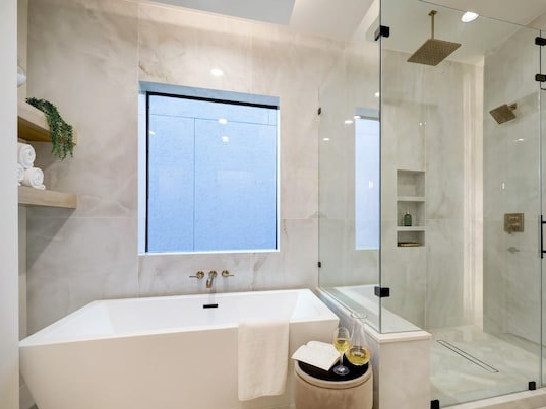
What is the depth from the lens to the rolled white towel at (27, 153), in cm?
175.8
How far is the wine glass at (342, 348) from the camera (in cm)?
156.2
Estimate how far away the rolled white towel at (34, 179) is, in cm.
181.0
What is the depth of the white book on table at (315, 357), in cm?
159.4
